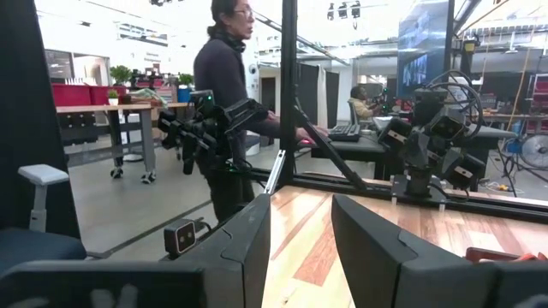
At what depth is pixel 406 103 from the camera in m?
1.260

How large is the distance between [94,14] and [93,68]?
2.716 ft

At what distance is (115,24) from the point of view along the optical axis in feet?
14.606

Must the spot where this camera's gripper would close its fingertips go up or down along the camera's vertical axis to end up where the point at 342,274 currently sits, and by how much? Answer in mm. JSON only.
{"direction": "down", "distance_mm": 162}

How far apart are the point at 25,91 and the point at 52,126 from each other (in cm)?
15.3

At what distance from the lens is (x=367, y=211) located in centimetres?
8.8

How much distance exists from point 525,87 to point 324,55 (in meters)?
3.024

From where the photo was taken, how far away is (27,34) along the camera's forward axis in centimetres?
105.1

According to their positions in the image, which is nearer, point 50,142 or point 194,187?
point 50,142

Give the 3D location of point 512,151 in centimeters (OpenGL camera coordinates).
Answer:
(365.4, 6.5, -420.8)

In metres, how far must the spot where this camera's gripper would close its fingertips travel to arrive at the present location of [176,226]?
0.403

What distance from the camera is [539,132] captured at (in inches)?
158.62

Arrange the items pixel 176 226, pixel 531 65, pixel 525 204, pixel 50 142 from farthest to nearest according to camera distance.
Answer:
pixel 531 65
pixel 50 142
pixel 525 204
pixel 176 226

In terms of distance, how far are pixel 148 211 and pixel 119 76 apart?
6.139 feet

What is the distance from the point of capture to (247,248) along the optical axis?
0.064m

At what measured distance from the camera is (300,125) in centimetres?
79.7

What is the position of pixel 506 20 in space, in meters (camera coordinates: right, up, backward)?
(3.279, 1.912, -3.880)

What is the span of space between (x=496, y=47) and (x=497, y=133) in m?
4.151

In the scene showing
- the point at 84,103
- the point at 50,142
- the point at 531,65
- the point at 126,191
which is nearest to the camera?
the point at 50,142

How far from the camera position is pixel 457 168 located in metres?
0.518

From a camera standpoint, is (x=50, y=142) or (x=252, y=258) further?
(x=50, y=142)

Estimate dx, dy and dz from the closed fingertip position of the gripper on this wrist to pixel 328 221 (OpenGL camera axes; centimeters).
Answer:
(10.6, -12.2, -49.1)

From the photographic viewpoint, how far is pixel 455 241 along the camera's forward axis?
20.36 inches

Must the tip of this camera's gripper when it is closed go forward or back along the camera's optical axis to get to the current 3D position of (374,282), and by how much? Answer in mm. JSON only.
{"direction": "back", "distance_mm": 38}

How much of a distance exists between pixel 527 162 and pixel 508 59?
1.552m

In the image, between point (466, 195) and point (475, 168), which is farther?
point (466, 195)

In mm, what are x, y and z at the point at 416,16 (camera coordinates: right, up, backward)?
(578, 568, -1117)
